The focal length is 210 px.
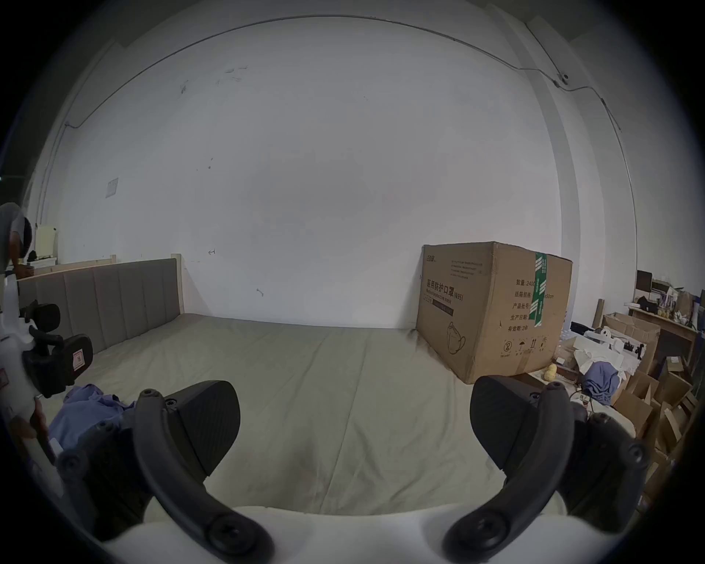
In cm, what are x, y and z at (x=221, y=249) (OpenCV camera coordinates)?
(-78.0, -20.0, 108.4)

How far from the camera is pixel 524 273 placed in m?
0.56

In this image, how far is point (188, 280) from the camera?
109.1cm

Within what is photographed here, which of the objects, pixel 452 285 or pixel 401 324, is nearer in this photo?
pixel 452 285

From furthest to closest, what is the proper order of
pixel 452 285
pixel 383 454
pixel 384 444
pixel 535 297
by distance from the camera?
pixel 452 285, pixel 535 297, pixel 384 444, pixel 383 454

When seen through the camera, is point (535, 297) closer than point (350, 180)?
Yes

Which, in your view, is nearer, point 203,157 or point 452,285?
point 452,285

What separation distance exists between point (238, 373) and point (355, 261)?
2.628 feet

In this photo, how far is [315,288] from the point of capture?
1149mm

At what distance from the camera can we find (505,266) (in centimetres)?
55.9

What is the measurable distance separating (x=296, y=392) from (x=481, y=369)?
62.8cm

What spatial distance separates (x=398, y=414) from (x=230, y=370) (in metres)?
0.56

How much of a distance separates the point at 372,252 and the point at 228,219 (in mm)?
872

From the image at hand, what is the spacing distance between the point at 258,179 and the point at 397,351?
3.889 ft

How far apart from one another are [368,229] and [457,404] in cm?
92.9

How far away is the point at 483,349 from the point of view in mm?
599

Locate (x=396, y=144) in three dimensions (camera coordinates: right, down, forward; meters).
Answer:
(0.260, -0.819, 1.051)

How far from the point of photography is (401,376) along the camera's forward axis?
674mm

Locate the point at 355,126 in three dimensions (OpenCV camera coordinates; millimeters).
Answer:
(18, -934, 1024)

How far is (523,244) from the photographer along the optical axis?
3.882 feet

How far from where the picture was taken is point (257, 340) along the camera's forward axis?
864 millimetres

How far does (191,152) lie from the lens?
96.5 centimetres

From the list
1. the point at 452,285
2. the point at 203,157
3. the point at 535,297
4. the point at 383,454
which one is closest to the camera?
the point at 383,454
